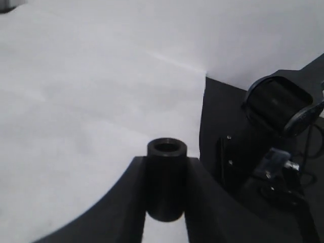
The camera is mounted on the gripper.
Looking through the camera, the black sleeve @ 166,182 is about 106 millimetres away.
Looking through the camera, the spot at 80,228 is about 65 millimetres away.
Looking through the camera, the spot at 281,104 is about 347 millimetres away.
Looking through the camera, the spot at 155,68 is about 707 millimetres away.
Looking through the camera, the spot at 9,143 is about 386 millimetres away.
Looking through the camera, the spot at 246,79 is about 722 millimetres away.
